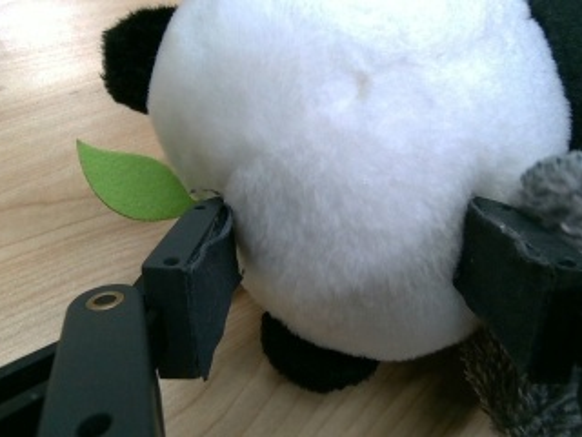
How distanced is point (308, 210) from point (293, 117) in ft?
0.066

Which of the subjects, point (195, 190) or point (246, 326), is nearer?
point (195, 190)

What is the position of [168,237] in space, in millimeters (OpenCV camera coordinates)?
(-25, 4, 81)

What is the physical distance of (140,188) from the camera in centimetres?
16.4

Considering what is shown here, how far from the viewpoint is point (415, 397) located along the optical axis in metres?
0.149

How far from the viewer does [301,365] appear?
132mm

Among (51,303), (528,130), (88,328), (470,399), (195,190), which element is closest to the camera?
(88,328)

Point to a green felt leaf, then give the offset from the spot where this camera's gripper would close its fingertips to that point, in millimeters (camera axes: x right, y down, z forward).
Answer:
(130, 184), offset (-81, -20, 52)

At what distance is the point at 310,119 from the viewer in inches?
3.30

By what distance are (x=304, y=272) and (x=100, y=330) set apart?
4.2 centimetres

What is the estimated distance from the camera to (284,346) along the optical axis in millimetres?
134

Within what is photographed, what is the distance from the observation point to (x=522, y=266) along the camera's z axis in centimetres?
6.9

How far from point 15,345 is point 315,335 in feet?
0.319

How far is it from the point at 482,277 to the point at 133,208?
0.130 m

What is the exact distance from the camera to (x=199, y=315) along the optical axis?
75mm

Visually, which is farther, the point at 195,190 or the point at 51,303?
the point at 51,303

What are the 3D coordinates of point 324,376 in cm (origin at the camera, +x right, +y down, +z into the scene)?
(1.1, 5.2, 13.1)

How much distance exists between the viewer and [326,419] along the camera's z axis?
5.41 inches
